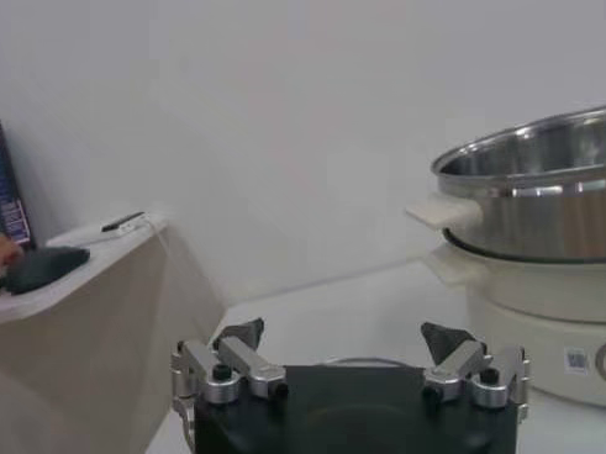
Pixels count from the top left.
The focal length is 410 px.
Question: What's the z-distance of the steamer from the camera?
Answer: 27.7cm.

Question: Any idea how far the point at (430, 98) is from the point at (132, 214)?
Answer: 59.0cm.

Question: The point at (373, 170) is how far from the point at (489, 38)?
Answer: 28.6cm.

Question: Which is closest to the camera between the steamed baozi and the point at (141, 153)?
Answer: I don't see a steamed baozi.

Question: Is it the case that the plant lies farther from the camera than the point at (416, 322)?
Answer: This image doesn't seem to have a plant in it.

